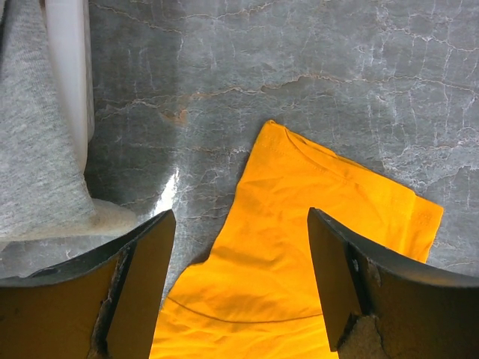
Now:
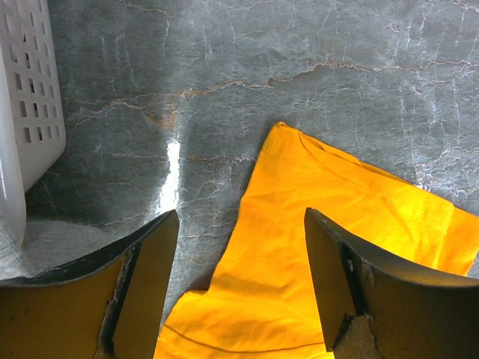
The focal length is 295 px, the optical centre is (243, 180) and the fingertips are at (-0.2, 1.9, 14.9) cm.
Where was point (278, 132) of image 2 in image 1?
[269, 128]
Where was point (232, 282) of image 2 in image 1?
[228, 254]
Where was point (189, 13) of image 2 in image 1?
[199, 34]
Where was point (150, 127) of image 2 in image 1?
[163, 122]
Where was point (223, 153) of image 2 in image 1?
[223, 145]
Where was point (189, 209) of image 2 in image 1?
[193, 192]
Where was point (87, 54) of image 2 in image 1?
[115, 62]
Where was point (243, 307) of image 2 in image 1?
[238, 282]
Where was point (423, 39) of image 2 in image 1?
[384, 58]
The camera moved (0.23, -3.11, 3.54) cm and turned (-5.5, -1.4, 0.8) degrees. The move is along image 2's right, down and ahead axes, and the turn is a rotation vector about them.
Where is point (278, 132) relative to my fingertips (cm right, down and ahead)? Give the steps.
In image 1: (269, 128)
Lens distortion: small
Corrected for the turn = (269, 128) rotated by (5.5, 1.4, -0.8) degrees = (276, 98)
Disparity in y = 98 − 132 = -34 px
Pixels from centre = 98 − 180 = -82 px
Depth = (focal length × move down − pixels from centre × move ahead) / disparity = (295 × (-3.11) − (-82) × 3.54) / (-34) = (-917.45 − (-290.28)) / (-34) = -627.17 / (-34) = 18.4 cm
Right of the camera = (x − centre x) × depth / focal length = (278 − 243) × 18.4 / 295 = 2.2 cm
Down from the camera = (y − centre y) × depth / focal length = (132 − 180) × 18.4 / 295 = -3.0 cm
From the fingertips = (right, down, depth) − fingertips = (2.2, -3.0, 18.4) − (-0.2, 1.9, 14.9) = (2.4, -4.9, 3.5) cm
Between the fingers? no
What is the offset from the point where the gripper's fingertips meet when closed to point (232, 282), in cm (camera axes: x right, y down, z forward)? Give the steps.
In image 1: (228, 254)
Lens distortion: small
Corrected for the turn = (228, 254) rotated by (5.5, 1.4, -0.8) degrees = (236, 225)
Disparity in y = 225 − 282 = -57 px
Pixels from centre = 225 − 180 = 45 px
Depth = (focal length × move down − pixels from centre × move ahead) / disparity = (295 × (-3.11) − 45 × 3.54) / (-57) = (-917.45 − 159.3) / (-57) = -1076.75 / (-57) = 18.9 cm
Right of the camera = (x − centre x) × depth / focal length = (232 − 243) × 18.9 / 295 = -0.7 cm
Down from the camera = (y − centre y) × depth / focal length = (282 − 180) × 18.9 / 295 = 6.5 cm
From the fingertips = (right, down, depth) − fingertips = (-0.7, 6.5, 18.9) − (-0.2, 1.9, 14.9) = (-0.5, 4.6, 4.0) cm
Between the fingers? no
